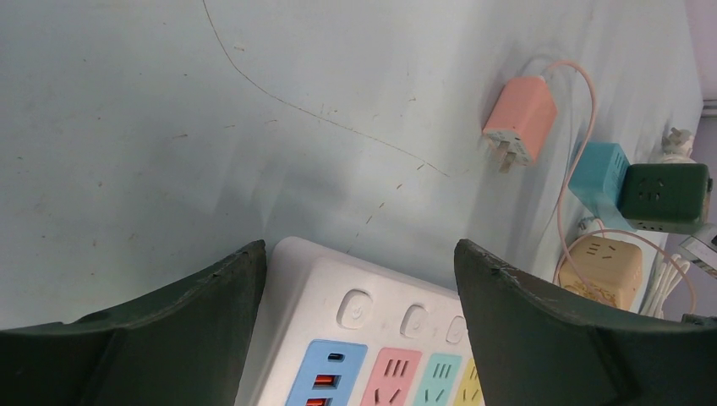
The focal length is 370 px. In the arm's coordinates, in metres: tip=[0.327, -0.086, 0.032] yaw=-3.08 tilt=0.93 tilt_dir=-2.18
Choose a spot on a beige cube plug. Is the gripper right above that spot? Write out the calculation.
Beige cube plug: at (608, 258)
Spot straight below the gripper: (319, 235)
Offset right in the picture: about 0.304 m
Offset up in the picture: about -0.073 m
Picture right, in the arm's axes = (cos(yaw), sin(yaw)) = (cos(-3.08), sin(-3.08)) = (-0.998, -0.062)
Picture up, in the arm's axes = (-sin(yaw), cos(yaw)) = (0.062, -0.998)
Move = offset right * picture right + offset up * picture up = 0.304 * (-0.998, -0.062) + (-0.073) * (0.062, -0.998) = (-0.308, 0.054) m
New position = tip + move = (0.327, -0.086) + (-0.308, 0.054) = (0.019, -0.032) m
Distance to move = sqrt((-0.308)^2 + 0.054^2) = 0.313 m
Lined up (within 0.02 m)? 0.313 >= 0.02, so no
